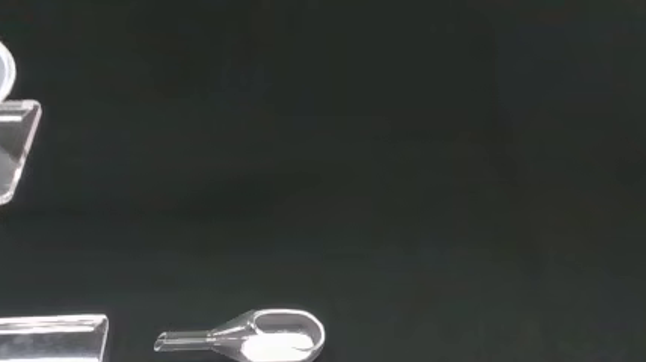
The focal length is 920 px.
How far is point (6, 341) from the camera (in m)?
0.590
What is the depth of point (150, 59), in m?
0.832
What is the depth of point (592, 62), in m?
0.844
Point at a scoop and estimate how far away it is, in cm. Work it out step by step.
Location: (252, 340)
Edges: (157, 337), (325, 337)
Size in the image = 325 - 157 = 168 px
Physical size ≈ 10.8 cm
Depth = focal length · physical size / size in the image = 920 · 10.8 / 168 = 59.1 cm
